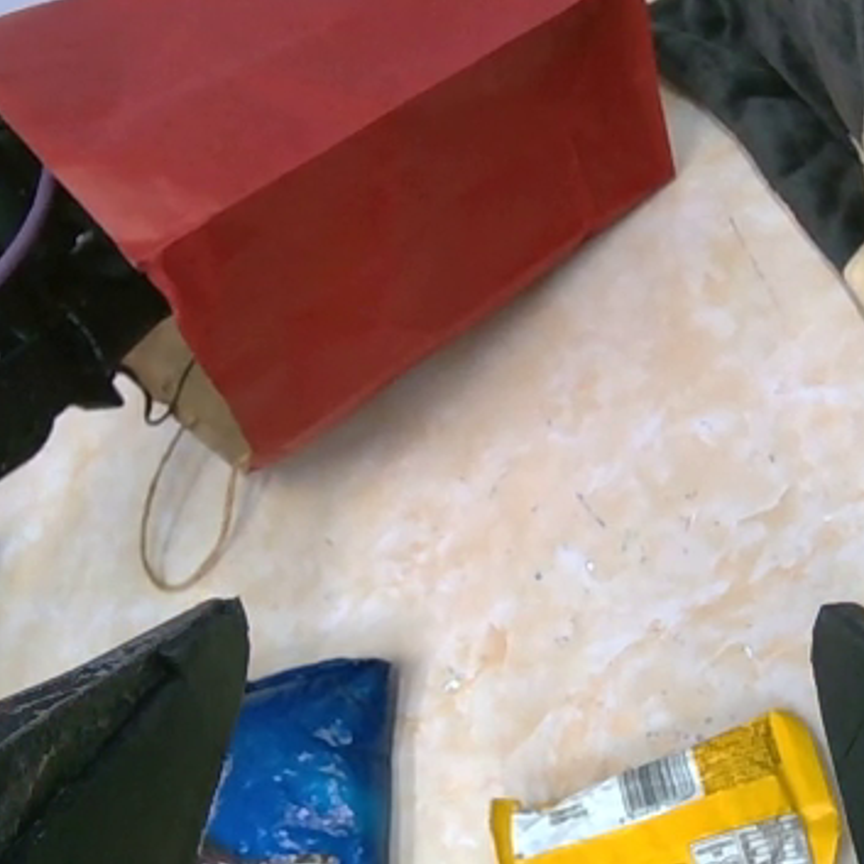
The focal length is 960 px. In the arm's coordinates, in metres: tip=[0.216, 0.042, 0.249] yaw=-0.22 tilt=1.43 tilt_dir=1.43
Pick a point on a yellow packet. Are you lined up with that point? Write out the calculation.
Yellow packet: pixel (730, 818)
Spot straight below the gripper: (846, 860)
Offset right in the picture ≈ -0.035 m
Offset up in the picture ≈ 0.014 m
Picture right, in the arm's axes = (cos(yaw), sin(yaw)) = (cos(-0.22), sin(-0.22)) = (0.976, -0.218)
Picture up, in the arm's axes = (-sin(yaw), cos(yaw)) = (0.218, 0.976)
Move = offset right × picture right + offset up × picture up = -0.035 × (0.976, -0.218) + 0.014 × (0.218, 0.976) = (-0.031, 0.021) m
Goal = tip + move = (0.216, 0.042) + (-0.031, 0.021) = (0.185, 0.063) m
Length of the move = √((-0.031)² + 0.021²) = 0.037 m
Lined up (within 0.02 m)? 0.037 ≥ 0.02, so no
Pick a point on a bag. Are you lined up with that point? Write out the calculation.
Bag: pixel (343, 138)
Spot straight below the gripper: (846, 860)
Offset right in the picture ≈ -0.118 m
Offset up in the picture ≈ 0.246 m
Picture right, in the arm's axes = (cos(yaw), sin(yaw)) = (cos(-0.22), sin(-0.22)) = (0.976, -0.218)
Picture up, in the arm's axes = (-sin(yaw), cos(yaw)) = (0.218, 0.976)
Move = offset right × picture right + offset up × picture up = -0.118 × (0.976, -0.218) + 0.246 × (0.218, 0.976) = (-0.062, 0.266) m
Goal = tip + move = (0.216, 0.042) + (-0.062, 0.266) = (0.154, 0.308) m
Length of the move = √((-0.062)² + 0.266²) = 0.273 m
Lined up (within 0.02 m)? 0.273 ≥ 0.02, so no
